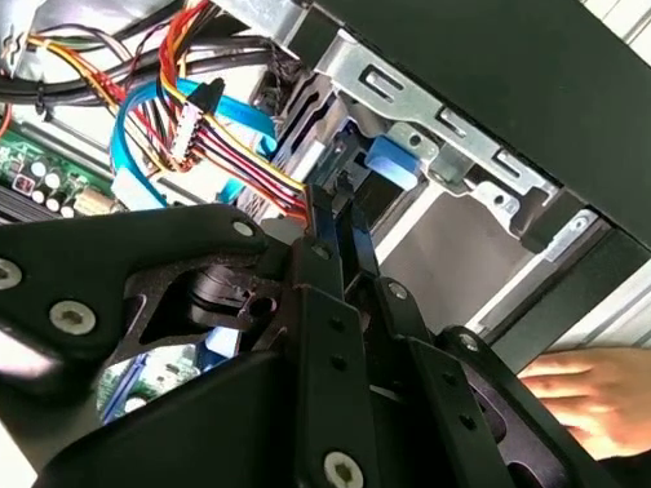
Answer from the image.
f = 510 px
**Question:** Estimate the distance from the camera to point (384, 110).
A) 27.0 centimetres B) 51.5 centimetres C) 14.1 centimetres D) 7.4 centimetres
**Answer:** C)

**Question:** Based on this photo, what's the distance between point (17, 396) and point (30, 119)?
A) 14.0 centimetres B) 27.0 centimetres C) 52.4 centimetres
**Answer:** B)

**Question:** point (379, 479) or point (30, 119) nearer to camera
A) point (379, 479) B) point (30, 119)
**Answer:** A)

**Question:** How far off is point (491, 7) from whoever took this picture?
A) 48.8 centimetres B) 12.7 centimetres C) 24.9 centimetres
**Answer:** B)

